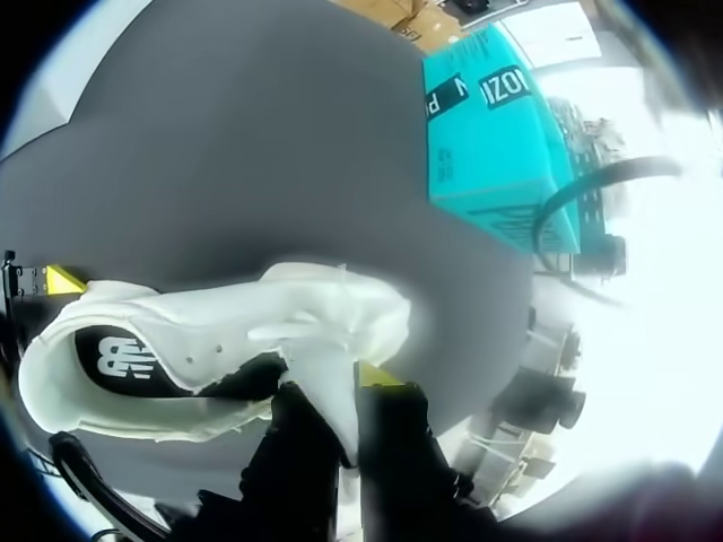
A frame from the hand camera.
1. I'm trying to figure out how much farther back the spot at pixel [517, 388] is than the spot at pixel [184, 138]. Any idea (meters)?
1.250 m
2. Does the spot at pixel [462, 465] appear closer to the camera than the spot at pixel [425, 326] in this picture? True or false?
false
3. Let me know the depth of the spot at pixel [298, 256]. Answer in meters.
0.197 m
